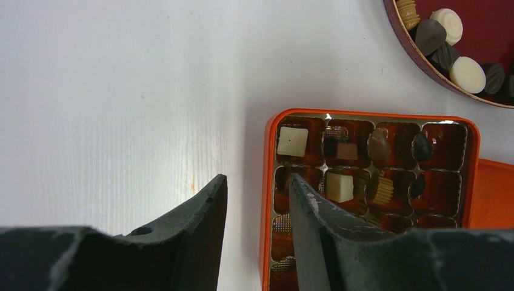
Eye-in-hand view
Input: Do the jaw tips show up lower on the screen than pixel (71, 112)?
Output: Yes
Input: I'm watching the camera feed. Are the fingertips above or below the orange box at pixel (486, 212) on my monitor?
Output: Above
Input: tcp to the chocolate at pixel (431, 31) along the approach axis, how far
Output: Approx. 16.3 cm
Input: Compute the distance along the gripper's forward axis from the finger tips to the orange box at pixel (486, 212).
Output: Approx. 4.4 cm
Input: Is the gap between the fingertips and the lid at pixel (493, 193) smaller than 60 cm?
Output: Yes
